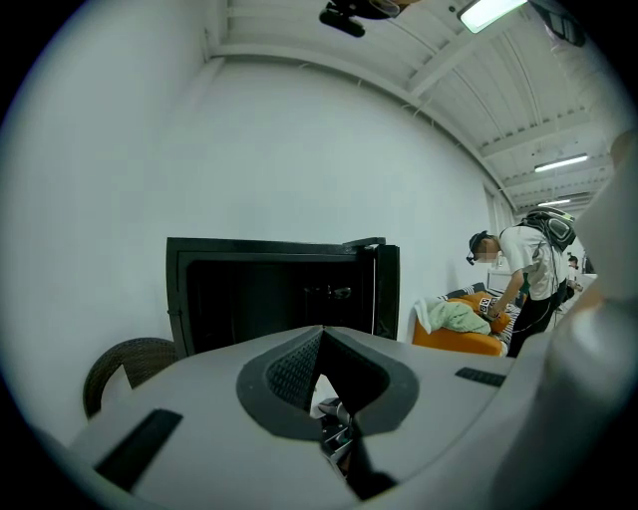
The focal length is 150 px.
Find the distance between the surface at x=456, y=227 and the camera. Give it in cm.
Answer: 130.9cm
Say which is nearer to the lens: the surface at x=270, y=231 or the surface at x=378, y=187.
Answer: The surface at x=270, y=231
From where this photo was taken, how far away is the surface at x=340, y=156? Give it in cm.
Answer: 87.3cm
